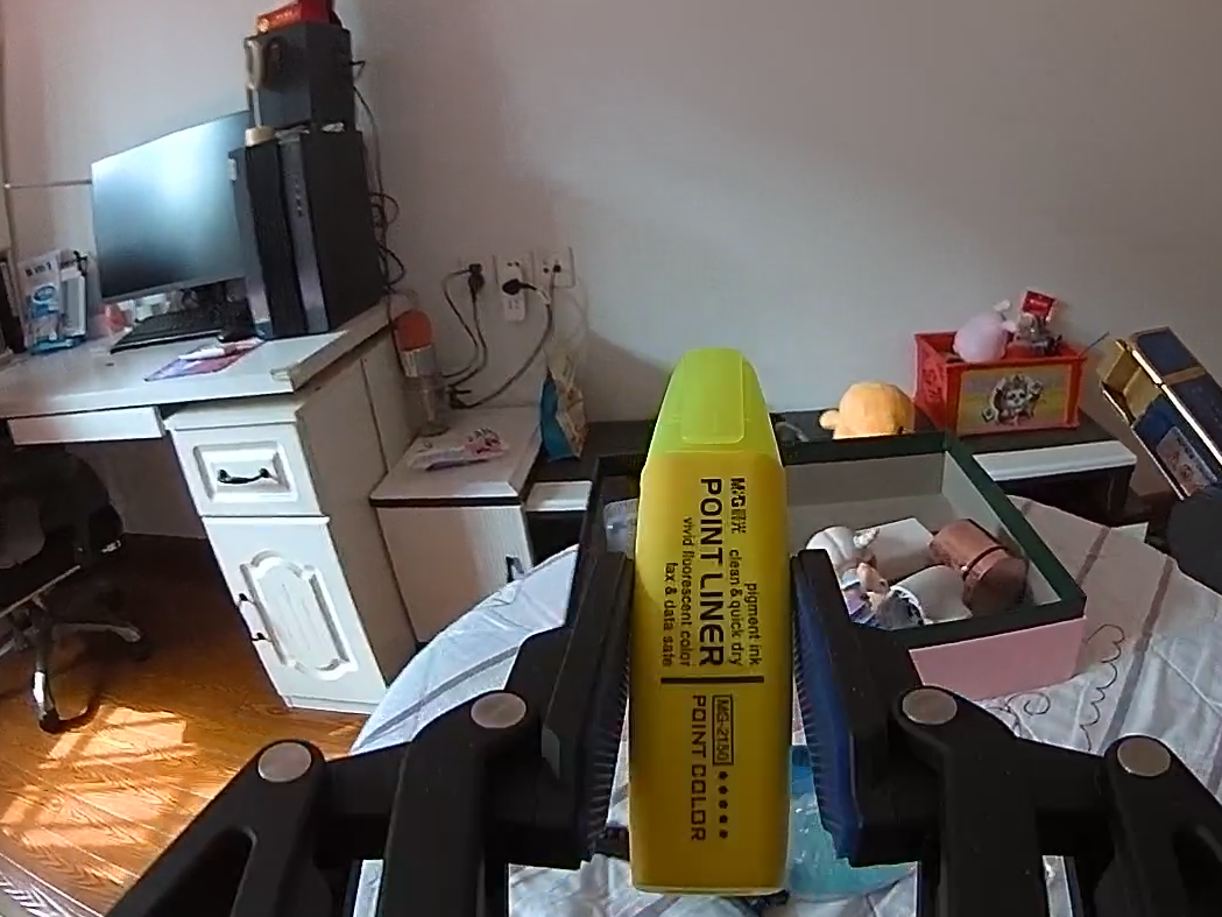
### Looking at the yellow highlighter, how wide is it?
23 millimetres.

